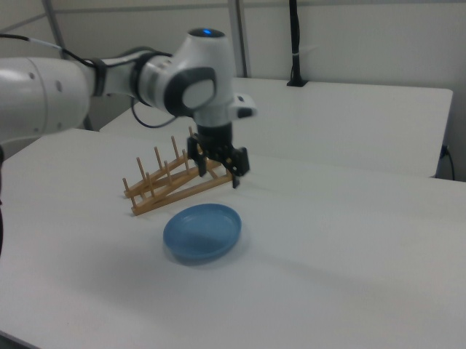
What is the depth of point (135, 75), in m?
0.790
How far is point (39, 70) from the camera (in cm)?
57.8
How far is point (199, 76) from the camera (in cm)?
76.2
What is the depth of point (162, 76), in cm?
74.8
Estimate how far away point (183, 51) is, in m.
0.768
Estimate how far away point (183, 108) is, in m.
0.769
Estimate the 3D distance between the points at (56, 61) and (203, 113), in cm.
31.0
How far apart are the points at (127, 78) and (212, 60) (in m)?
0.158
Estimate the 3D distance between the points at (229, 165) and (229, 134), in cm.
7.3
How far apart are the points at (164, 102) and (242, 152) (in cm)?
22.6
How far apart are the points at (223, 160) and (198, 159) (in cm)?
7.7
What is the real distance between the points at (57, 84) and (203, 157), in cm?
42.5
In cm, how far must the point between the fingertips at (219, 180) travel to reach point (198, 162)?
6.4
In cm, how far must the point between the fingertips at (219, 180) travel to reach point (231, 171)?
6.7
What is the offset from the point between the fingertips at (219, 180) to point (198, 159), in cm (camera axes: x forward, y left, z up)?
-1.9, 4.7, 4.8
